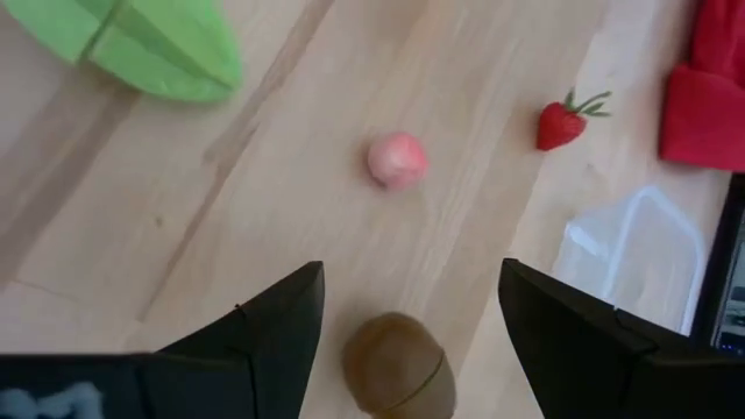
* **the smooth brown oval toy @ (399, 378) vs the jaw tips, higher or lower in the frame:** Lower.
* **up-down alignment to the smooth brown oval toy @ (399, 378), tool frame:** Down by 8 cm.
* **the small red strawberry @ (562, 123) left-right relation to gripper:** Right.
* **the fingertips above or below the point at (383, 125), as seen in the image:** Below.
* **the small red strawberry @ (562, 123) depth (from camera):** 26 cm.
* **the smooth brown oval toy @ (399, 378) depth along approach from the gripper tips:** 4 cm.
